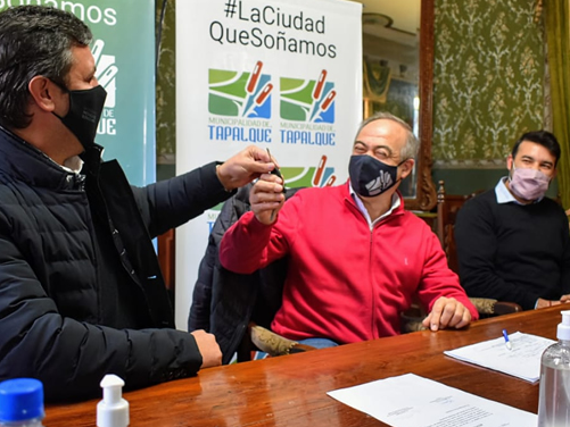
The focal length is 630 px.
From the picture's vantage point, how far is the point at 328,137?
3201mm

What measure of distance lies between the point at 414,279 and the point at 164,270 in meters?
1.68

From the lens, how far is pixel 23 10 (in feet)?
4.39

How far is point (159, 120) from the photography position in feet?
13.5

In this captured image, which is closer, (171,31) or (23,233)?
(23,233)

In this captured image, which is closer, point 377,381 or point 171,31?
point 377,381

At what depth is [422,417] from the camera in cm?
108

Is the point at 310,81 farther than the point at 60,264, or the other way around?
the point at 310,81

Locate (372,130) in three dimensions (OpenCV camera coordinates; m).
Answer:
(0.31, -0.29, 2.20)

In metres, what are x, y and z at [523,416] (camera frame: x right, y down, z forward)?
(0.42, 0.35, 1.10)

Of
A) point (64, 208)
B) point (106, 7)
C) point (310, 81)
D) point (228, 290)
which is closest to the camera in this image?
point (64, 208)

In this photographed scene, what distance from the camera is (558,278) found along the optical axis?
108 inches

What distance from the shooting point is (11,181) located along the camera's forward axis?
1312mm

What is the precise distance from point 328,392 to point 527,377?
0.43 metres

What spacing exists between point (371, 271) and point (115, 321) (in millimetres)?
897

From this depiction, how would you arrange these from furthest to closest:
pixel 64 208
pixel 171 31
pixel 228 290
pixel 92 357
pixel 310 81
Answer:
1. pixel 171 31
2. pixel 310 81
3. pixel 228 290
4. pixel 64 208
5. pixel 92 357

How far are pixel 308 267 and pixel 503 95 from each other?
2.96 m

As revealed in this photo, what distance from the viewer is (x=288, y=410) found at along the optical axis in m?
1.11

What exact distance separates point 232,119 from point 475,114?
7.80 feet

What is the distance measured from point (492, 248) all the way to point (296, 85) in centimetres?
120

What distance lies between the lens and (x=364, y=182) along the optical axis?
2.12m

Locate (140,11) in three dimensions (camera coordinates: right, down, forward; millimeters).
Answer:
(-612, -856, 2670)

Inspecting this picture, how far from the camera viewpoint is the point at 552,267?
2.74m
